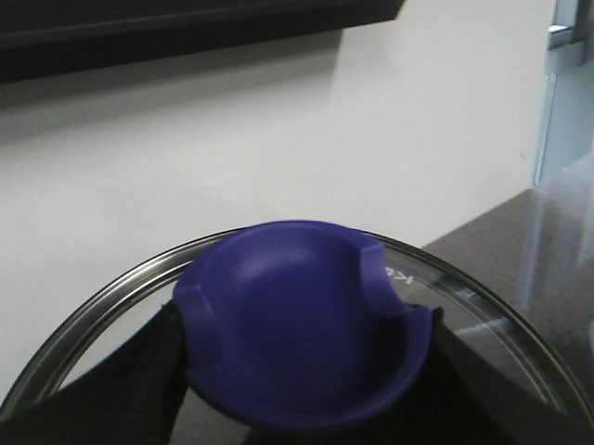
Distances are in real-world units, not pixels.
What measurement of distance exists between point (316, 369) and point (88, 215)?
0.284 metres

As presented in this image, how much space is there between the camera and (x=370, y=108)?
0.475 m

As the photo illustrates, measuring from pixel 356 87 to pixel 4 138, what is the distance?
0.303 metres

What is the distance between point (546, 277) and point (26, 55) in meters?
0.563

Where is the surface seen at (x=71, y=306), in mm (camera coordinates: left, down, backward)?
(175, 79, -356)

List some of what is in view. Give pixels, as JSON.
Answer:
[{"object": "glass lid", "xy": [483, 296]}]

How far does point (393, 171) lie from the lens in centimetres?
52.9

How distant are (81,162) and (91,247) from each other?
68 millimetres

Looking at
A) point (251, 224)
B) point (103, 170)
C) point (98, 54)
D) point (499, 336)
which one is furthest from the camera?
point (251, 224)

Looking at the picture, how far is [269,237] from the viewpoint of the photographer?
0.408 feet

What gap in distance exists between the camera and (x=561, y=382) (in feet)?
0.566

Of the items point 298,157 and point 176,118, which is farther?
point 298,157

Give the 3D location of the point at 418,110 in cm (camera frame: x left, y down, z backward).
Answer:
(-13.6, -10.6, -51.9)

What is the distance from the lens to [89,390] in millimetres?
79

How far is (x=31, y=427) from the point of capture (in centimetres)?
6.3

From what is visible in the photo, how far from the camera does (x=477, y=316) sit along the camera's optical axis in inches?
7.38

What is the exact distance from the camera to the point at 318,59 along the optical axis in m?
0.416

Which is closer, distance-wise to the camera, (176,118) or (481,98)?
(176,118)
